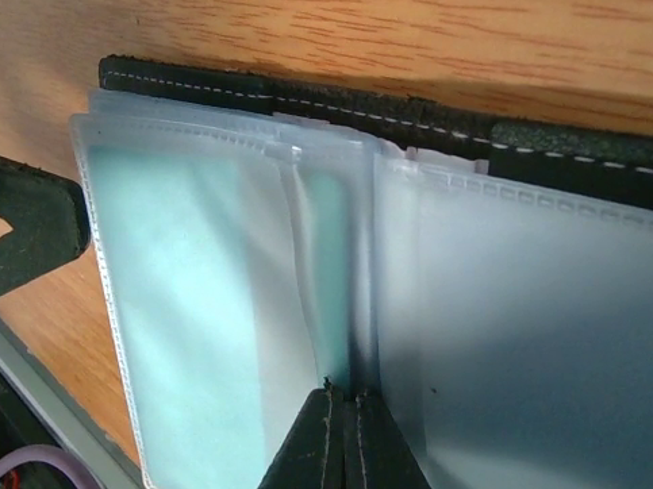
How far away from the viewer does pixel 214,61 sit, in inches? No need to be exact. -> 4 in
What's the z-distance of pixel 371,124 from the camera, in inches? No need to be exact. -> 3 in
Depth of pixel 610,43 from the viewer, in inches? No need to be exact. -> 2 in
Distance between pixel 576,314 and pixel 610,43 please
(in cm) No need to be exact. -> 3 cm
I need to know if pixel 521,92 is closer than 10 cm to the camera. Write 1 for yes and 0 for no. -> 1
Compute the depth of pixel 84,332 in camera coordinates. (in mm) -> 193 mm
